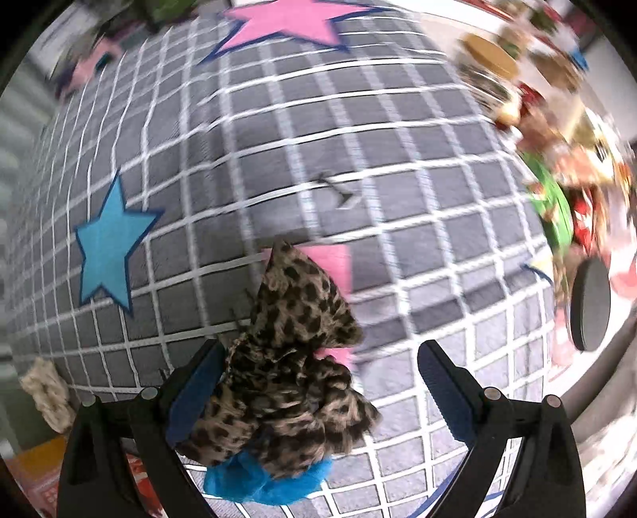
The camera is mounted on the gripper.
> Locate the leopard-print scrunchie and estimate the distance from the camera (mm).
(287,358), 103 millimeters
